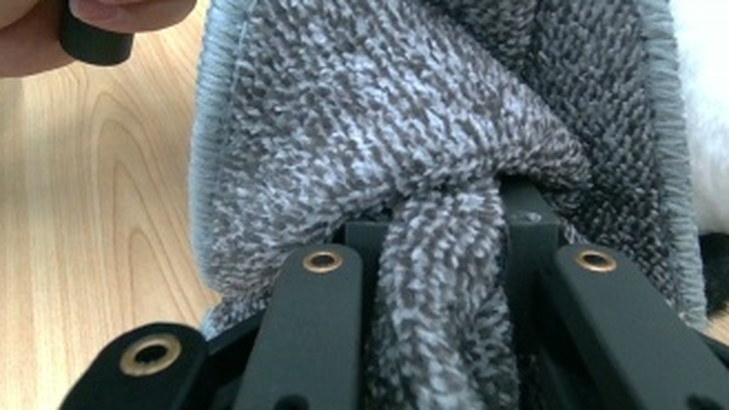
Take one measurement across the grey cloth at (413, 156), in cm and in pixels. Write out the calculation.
Real span ≈ 8.9 cm
Edge pixels: (193, 156), (685, 156)
Span in the image = 685 - 193 = 492 px
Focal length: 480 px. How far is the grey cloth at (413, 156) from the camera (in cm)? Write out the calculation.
Depth = focal length * real span / span in the image = 480 * 8.9 / 492 = 8.7 cm
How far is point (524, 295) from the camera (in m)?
0.078
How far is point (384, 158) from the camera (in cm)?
8.0
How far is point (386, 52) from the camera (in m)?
0.080
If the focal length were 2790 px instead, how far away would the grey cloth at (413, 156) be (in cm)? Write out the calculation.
Depth = focal length * real span / span in the image = 2790 * 8.9 / 492 = 50.5 cm
